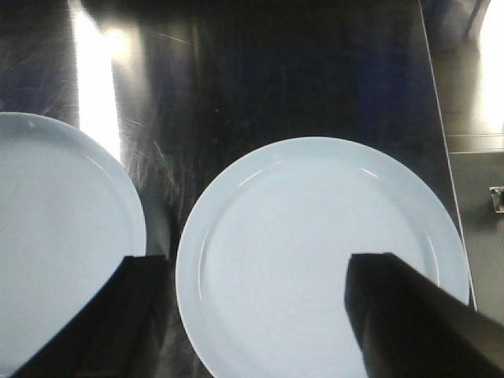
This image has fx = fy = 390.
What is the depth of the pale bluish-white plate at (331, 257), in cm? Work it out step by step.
Physical size ≈ 18.6 cm
Edge pixels: (177, 257), (465, 257)
Size in the image = 465 - 177 = 288 px
Depth = focal length * physical size / size in the image = 390 * 18.6 / 288 = 25.2 cm
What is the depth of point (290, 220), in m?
0.28
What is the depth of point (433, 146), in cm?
29.7
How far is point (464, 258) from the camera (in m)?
0.24
